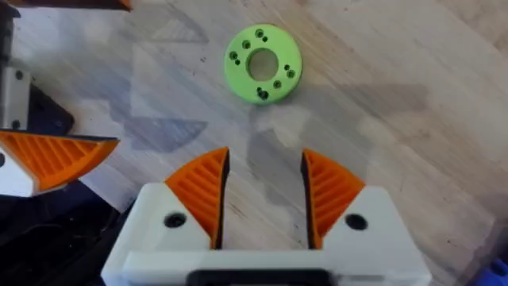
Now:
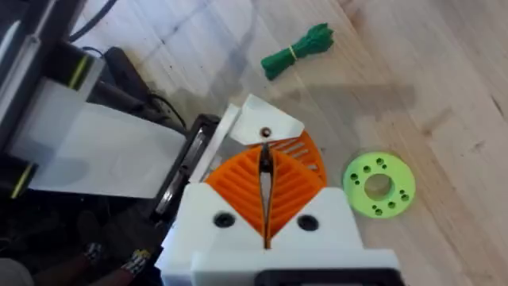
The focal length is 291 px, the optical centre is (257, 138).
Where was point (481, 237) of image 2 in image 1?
[400, 93]
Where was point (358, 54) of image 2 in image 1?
out of view
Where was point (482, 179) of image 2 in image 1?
[376, 26]
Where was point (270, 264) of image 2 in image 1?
on the gripper
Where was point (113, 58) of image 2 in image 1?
out of view
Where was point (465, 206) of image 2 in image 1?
[371, 64]
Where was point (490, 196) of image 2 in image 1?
[392, 43]
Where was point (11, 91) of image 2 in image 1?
out of view
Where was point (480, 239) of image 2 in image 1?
[400, 96]
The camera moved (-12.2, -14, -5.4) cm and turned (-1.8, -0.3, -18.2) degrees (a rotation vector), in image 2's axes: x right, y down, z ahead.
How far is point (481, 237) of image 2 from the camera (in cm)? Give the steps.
Match in image 1: (400, 93)
Lens distortion: small
Without the rotation = (400, 93) rotated by (1.8, 0.3, 18.2) degrees = (411, 131)
Parallax in y = 131 - 237 = -106 px
Pixels from centre = 131 - 138 = -7 px
Depth = (focal length * move down - pixels from centre * move ahead) / parallax = (291 * (-14) - (-7) * (-5.4)) / (-106) = (-4074 - 37.8) / (-106) = -4111.8 / (-106) = 38.8 cm
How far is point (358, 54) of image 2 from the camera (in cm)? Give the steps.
Match in image 1: out of view, so can't triangulate
Estimated depth ~ 37.8 cm
